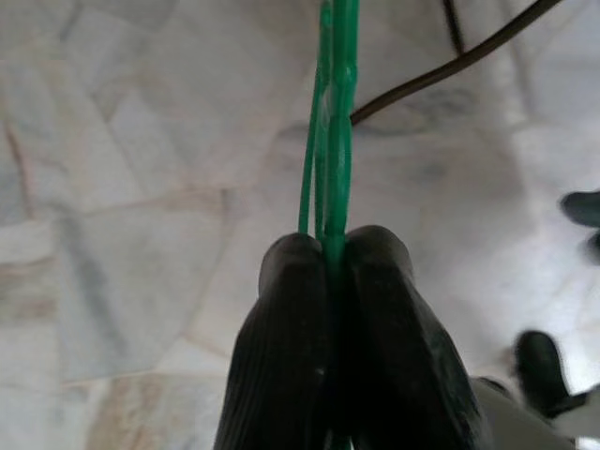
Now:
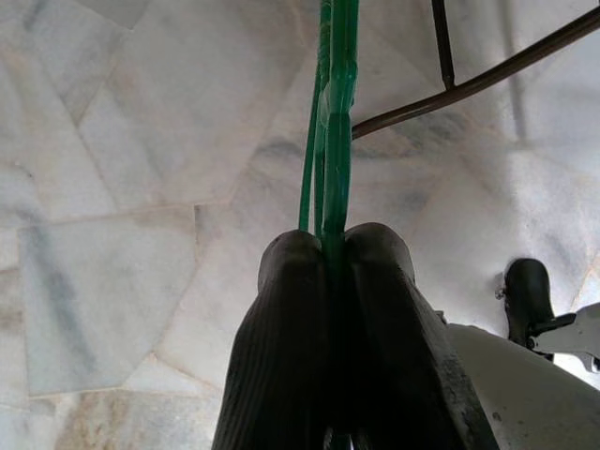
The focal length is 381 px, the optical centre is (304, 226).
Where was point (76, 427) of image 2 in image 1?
[109, 414]
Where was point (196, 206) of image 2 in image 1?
[222, 190]
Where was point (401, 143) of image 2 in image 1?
[415, 119]
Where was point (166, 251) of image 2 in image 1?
[194, 234]
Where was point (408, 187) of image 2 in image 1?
[425, 160]
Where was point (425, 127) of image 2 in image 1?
[436, 104]
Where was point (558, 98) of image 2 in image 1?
[562, 70]
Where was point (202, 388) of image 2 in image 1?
hidden
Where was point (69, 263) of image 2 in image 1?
[101, 251]
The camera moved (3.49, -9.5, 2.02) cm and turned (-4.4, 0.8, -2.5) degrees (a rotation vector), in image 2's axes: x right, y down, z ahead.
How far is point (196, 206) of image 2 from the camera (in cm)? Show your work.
Match in image 1: (222, 190)
Lens distortion: small
Corrected for the turn = (222, 190) rotated by (4.4, -0.8, 2.5) degrees = (218, 156)
Disparity in y = 156 - 206 = -50 px
Pixels from centre = 156 - 226 = -70 px
Depth = (focal length * move down - pixels from centre * move ahead) / disparity = (381 * (-9.5) - (-70) * 2.02) / (-50) = (-3619.5 - (-141.4)) / (-50) = -3478.1 / (-50) = 69.6 cm
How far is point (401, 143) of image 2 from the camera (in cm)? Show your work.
Match in image 1: (415, 119)
Lens distortion: small
Corrected for the turn = (415, 119) rotated by (4.4, -0.8, 2.5) degrees = (417, 92)
Disparity in y = 92 - 143 = -51 px
Pixels from centre = 92 - 226 = -134 px
Depth = (focal length * move down - pixels from centre * move ahead) / disparity = (381 * (-9.5) - (-134) * 2.02) / (-51) = (-3619.5 - (-270.68)) / (-51) = -3348.82 / (-51) = 65.7 cm
